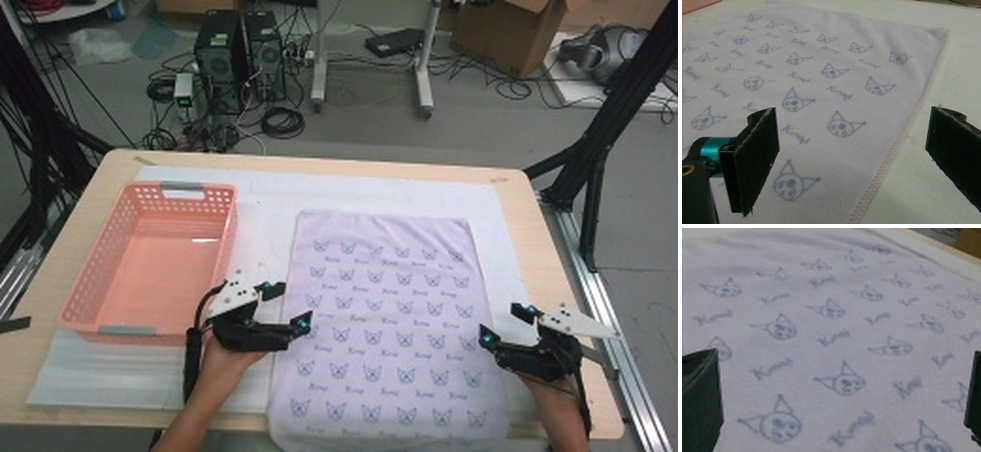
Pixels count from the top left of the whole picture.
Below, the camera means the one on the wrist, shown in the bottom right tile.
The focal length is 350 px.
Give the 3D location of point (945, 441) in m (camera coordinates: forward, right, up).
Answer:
(0.188, 0.061, -0.055)

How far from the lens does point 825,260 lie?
0.354 m

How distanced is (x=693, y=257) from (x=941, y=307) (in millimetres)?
226

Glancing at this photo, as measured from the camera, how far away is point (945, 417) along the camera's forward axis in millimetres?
203

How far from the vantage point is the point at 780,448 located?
0.522 ft

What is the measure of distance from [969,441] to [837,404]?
2.93 inches

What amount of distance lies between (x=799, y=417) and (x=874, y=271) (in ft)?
0.723

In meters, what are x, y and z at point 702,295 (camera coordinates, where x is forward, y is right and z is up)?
(0.248, -0.094, 0.032)

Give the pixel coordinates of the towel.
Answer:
(831, 313)

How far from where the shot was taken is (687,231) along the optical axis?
0.335 m

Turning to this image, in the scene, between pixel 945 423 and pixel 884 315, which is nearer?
pixel 945 423

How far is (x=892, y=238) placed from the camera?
472 mm

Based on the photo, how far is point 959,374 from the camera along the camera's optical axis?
0.800 feet

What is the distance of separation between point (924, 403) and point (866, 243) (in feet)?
0.876

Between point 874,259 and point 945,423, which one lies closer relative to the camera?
point 945,423

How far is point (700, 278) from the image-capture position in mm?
269

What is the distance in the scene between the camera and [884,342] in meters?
0.254

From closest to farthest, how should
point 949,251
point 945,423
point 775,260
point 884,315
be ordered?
1. point 945,423
2. point 884,315
3. point 775,260
4. point 949,251
